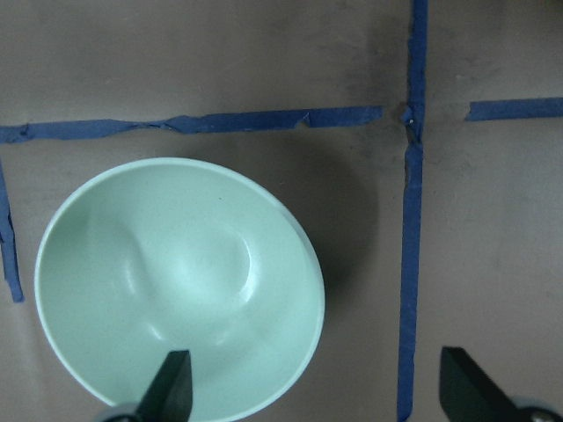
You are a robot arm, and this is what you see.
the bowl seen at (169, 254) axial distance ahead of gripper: 0.080 metres
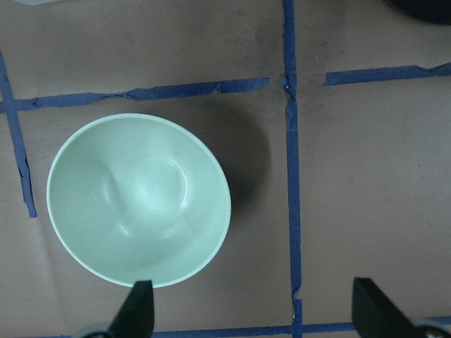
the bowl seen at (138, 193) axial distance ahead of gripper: 0.132 metres
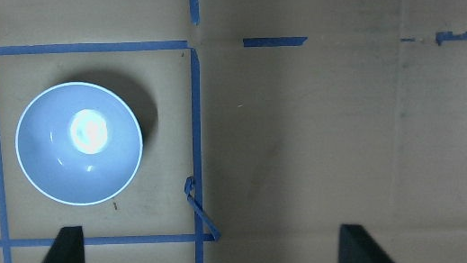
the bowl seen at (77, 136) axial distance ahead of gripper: 0.329 metres
